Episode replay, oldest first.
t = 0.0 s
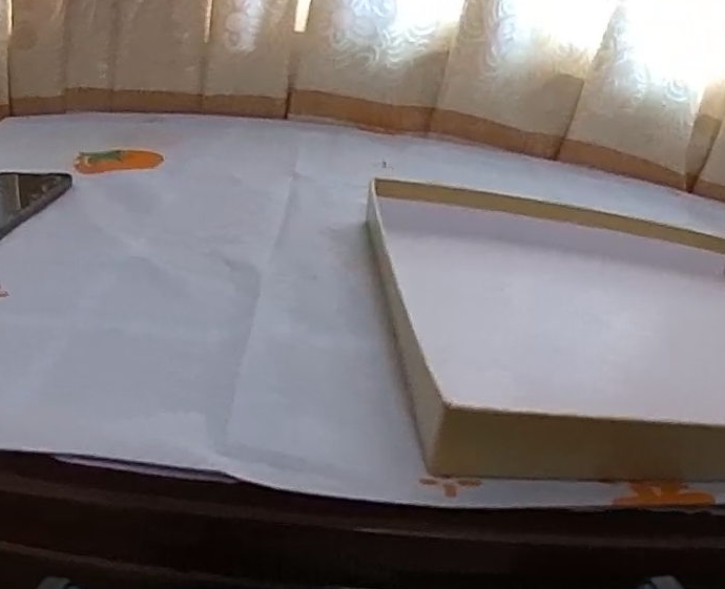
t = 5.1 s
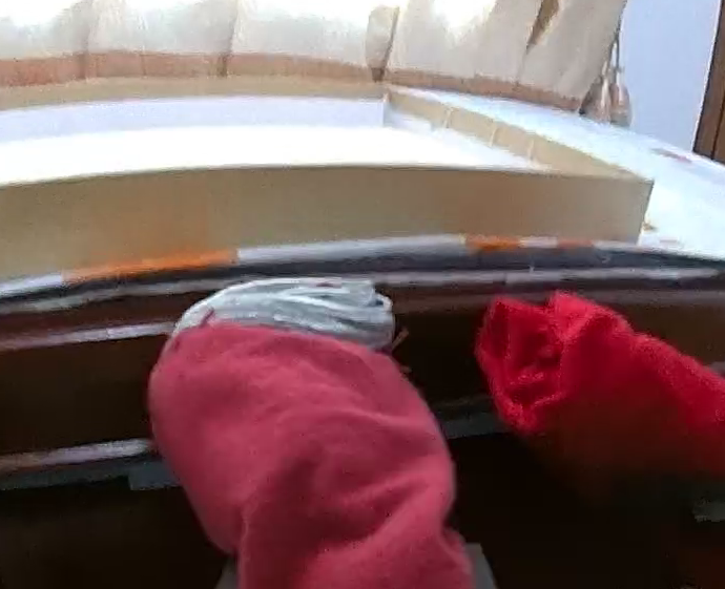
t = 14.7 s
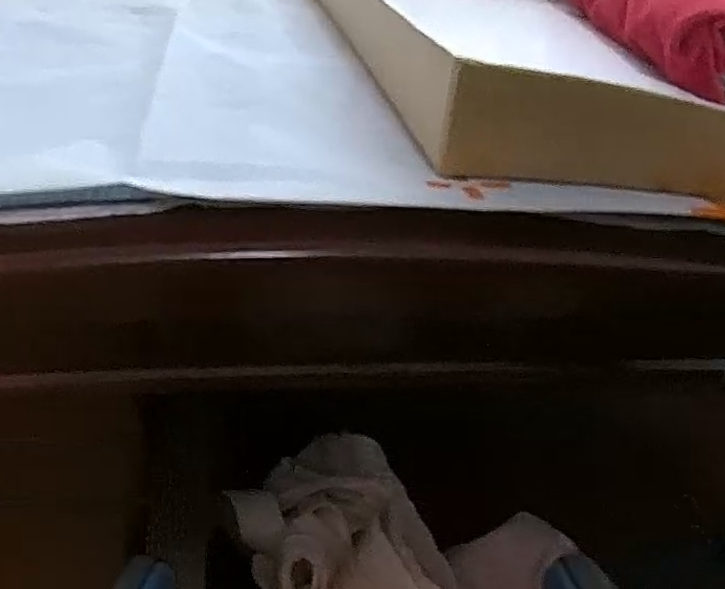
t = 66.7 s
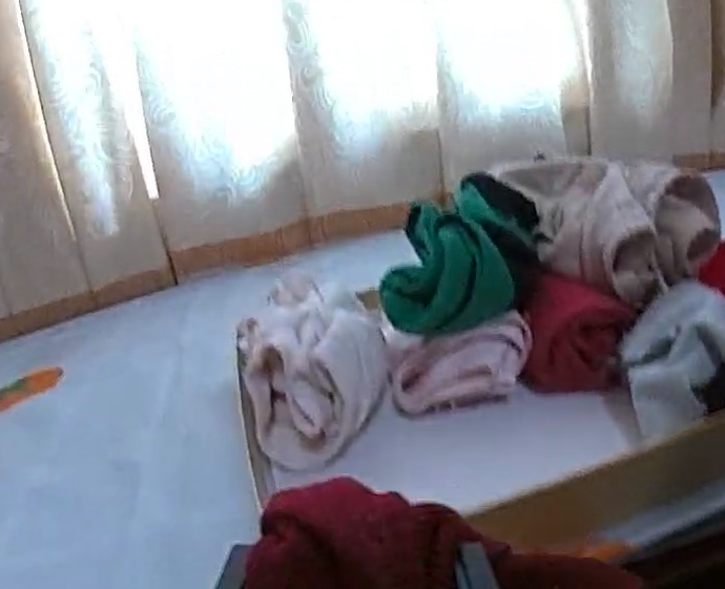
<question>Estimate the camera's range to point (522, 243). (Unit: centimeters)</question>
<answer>32.6</answer>
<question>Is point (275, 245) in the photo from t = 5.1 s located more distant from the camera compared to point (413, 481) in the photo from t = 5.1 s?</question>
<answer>yep</answer>
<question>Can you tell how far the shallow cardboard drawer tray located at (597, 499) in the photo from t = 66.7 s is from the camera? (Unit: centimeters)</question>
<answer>19.3</answer>
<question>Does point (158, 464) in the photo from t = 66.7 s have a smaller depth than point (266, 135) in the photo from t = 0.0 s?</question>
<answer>yep</answer>
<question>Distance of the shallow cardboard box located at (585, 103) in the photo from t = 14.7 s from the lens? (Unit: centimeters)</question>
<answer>13.9</answer>
